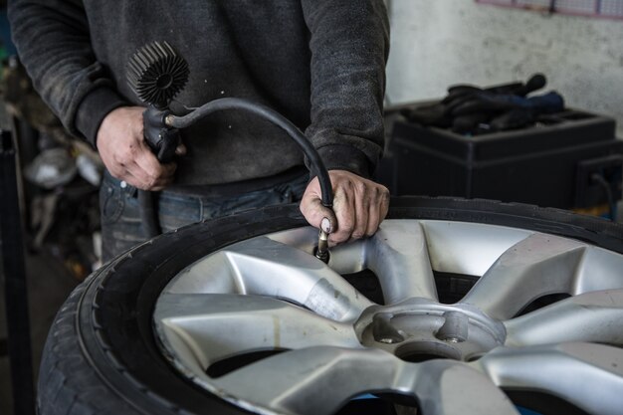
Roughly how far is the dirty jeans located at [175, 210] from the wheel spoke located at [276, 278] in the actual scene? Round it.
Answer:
0.5 m.
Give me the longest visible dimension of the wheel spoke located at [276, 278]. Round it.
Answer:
0.2 m.
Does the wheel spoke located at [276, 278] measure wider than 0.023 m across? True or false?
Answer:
True.
